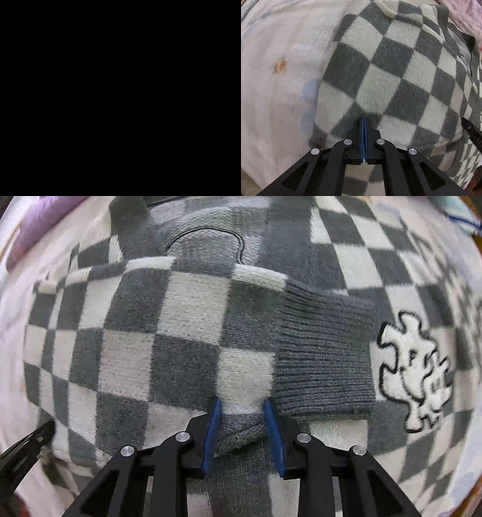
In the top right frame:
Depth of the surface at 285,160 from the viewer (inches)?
roughly 5.4 inches

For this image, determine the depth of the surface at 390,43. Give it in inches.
roughly 4.8 inches

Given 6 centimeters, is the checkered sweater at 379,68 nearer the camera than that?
no

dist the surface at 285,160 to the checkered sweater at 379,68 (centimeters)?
roughly 24.4 centimeters

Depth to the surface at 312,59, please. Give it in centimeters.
roughly 13.9 centimeters

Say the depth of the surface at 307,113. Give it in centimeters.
roughly 14.0 centimeters

